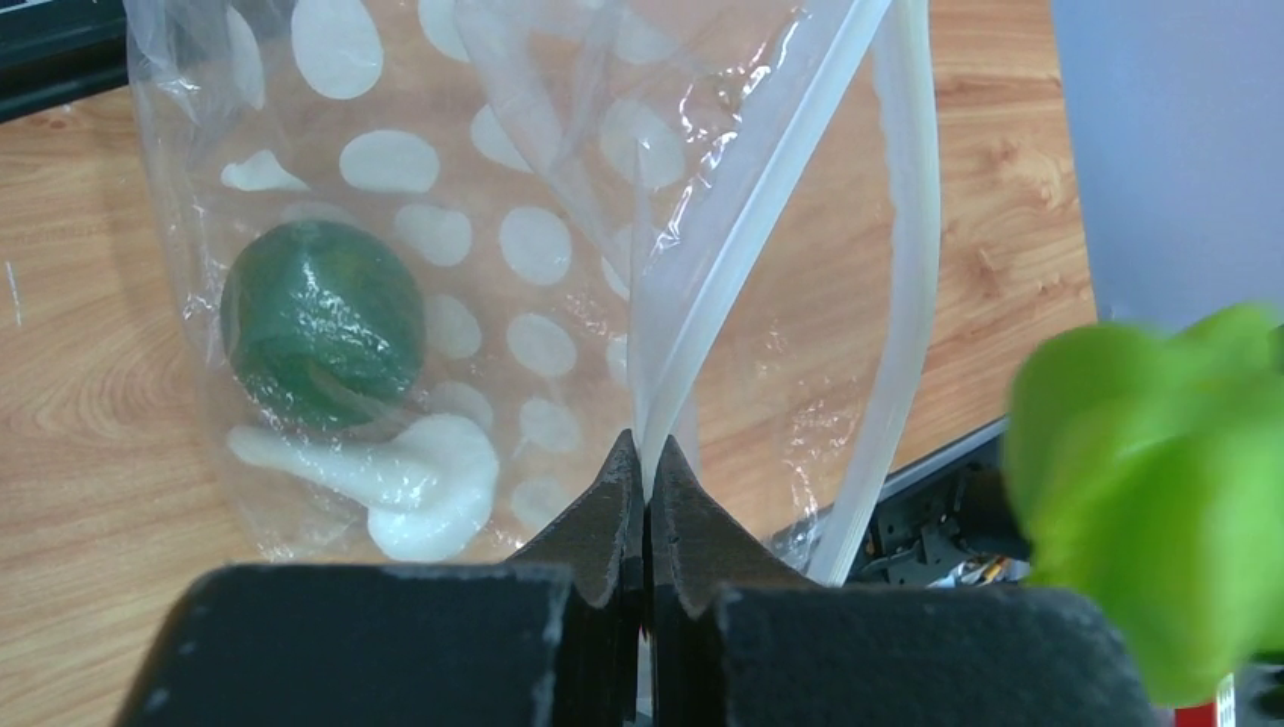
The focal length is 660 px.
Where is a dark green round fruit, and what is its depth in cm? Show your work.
Pixel: (323, 303)
Edge pixels: (322, 221), (322, 429)
Size in the image = 429 - 221 = 208 px
Real size ≈ 8.6 cm
Distance from the camera = focal length × real size / size in the image = 660 × 8.6 / 208 = 27.3 cm
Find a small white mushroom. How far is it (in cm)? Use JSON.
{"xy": [421, 477], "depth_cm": 28.2}
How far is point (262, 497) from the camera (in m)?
0.27
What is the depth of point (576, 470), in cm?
31.1
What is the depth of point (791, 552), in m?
0.41
